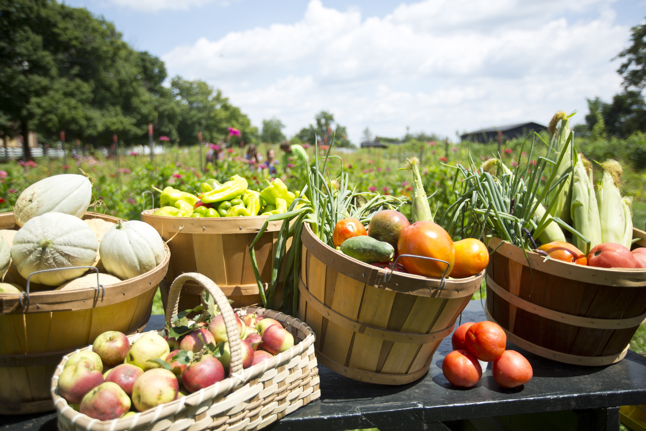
far object the wooden bushel basket at (376, 314) vs the corn husk at (562, 167): The corn husk.
3D dist the corn husk at (562, 167) to the orange tomato at (426, 247): 60 centimeters.
far object the surface at (188, 296) vs the orange tomato at (426, 247): The surface at (188, 296).
less depth (the surface at (602, 324) vs the white squash at (53, 247)): The white squash at (53, 247).
depth reading for the surface at (392, 305): 75 centimeters.
real distance the wooden bushel basket at (376, 314) to the white squash at (53, 247): 57 centimeters.
